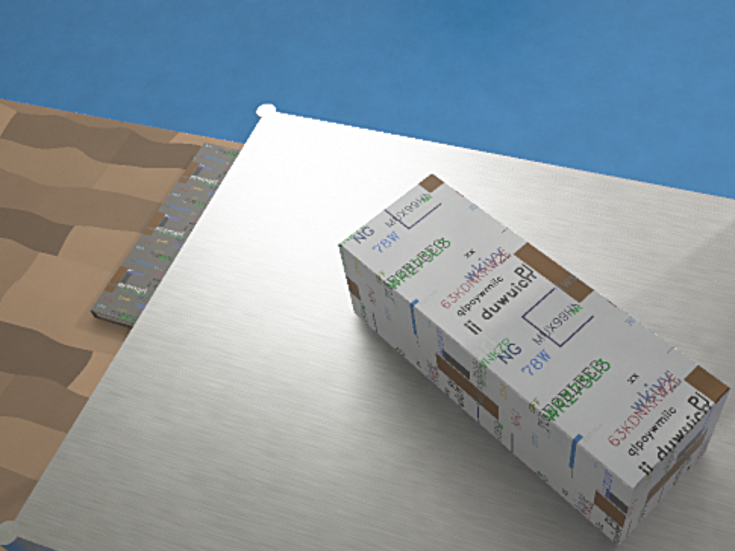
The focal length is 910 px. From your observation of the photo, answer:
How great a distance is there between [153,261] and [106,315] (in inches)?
2.81

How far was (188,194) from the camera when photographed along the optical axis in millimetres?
980

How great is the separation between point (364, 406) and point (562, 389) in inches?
4.91

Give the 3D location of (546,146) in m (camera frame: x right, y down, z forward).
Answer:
(0.399, -0.289, 2.012)

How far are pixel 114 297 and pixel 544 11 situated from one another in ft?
5.557

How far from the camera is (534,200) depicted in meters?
0.569

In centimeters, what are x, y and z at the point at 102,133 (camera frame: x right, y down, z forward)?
(-30.8, -16.5, 107.3)

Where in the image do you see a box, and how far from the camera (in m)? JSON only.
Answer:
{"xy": [532, 353], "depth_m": 0.428}

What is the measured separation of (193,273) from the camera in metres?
0.567

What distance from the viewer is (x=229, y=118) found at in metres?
2.186

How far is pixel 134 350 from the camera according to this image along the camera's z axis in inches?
21.20

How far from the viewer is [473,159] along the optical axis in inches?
23.44

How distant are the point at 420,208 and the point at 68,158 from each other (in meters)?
0.683

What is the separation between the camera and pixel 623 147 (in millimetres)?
1982

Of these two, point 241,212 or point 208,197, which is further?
point 208,197

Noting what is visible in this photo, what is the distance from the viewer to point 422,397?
49.7 cm
